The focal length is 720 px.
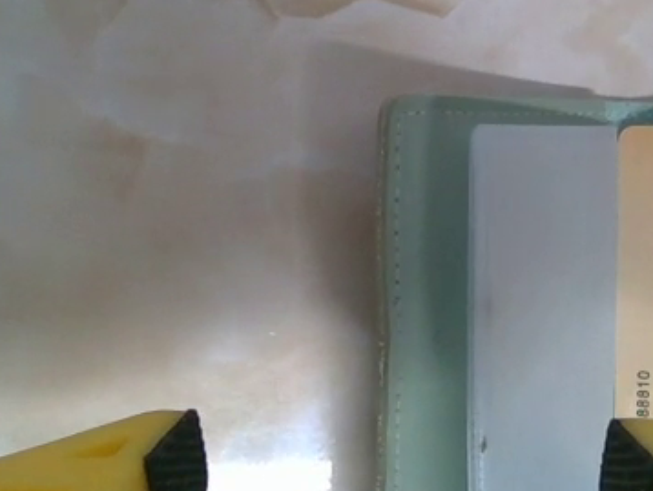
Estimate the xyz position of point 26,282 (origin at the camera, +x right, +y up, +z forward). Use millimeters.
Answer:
(-52, -6, 131)

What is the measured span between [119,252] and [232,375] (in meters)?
0.032

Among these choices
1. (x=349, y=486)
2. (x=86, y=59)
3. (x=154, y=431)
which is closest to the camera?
(x=154, y=431)

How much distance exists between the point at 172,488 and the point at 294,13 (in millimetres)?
87

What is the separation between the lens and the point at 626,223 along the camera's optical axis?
146 mm

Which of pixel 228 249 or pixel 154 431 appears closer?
pixel 154 431

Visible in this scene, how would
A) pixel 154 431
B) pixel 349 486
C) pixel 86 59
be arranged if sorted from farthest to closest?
pixel 349 486 → pixel 86 59 → pixel 154 431

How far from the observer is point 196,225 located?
136 millimetres

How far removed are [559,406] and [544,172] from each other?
46 mm

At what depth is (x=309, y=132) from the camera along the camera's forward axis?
0.455 feet

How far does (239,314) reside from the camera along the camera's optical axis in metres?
0.141

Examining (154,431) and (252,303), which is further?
(252,303)

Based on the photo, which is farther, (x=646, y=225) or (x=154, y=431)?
(x=646, y=225)

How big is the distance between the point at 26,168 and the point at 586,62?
114mm

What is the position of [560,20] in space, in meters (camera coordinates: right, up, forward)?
(0.051, 0.049, 0.148)

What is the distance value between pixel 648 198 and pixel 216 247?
8.9cm

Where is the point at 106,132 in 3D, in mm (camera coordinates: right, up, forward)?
(-39, 20, 130)

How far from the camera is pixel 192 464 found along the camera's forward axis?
3.73 inches

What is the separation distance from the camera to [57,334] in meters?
0.134

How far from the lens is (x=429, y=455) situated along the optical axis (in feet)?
0.447

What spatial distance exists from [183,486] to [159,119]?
0.067 metres

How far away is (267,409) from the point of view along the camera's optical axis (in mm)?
145

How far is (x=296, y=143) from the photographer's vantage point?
13.9cm
